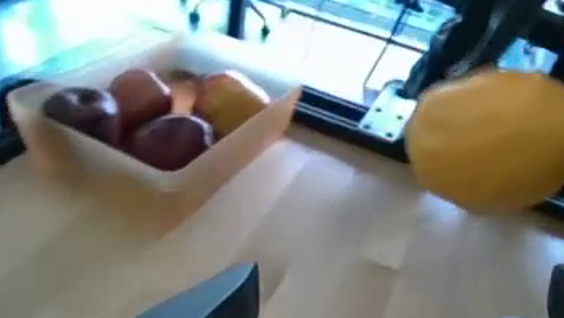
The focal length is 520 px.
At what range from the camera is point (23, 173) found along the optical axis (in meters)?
0.514

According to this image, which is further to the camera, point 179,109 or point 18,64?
point 18,64

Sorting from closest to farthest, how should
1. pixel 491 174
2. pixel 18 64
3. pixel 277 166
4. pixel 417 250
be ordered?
pixel 491 174, pixel 417 250, pixel 277 166, pixel 18 64

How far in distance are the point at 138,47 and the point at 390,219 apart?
1.167 feet

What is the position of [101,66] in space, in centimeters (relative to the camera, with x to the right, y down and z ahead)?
(-18.9, -9.7, 58.4)

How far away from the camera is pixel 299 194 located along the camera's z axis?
0.546 meters

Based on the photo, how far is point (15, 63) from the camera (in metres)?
2.492

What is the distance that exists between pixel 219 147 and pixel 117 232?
0.115m

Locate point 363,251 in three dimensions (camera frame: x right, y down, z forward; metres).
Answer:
(0.079, 0.089, 0.486)

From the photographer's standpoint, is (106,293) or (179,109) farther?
(179,109)

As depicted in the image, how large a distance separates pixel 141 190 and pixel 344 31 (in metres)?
2.980

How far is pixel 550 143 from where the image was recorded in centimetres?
17.4

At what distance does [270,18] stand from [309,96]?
2.589 m

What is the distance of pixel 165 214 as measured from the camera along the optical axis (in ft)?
1.557

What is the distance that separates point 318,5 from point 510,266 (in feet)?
9.942

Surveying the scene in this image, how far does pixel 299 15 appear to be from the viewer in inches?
130.70

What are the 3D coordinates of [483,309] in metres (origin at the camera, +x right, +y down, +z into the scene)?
(0.183, 0.136, 0.443)

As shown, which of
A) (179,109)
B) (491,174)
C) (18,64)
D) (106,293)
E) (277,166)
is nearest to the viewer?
(491,174)

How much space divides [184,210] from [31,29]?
266.1 cm

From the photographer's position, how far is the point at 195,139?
49.4 cm

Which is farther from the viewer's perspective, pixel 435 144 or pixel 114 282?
pixel 114 282

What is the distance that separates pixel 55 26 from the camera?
2.864 m

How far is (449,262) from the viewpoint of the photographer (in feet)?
1.603
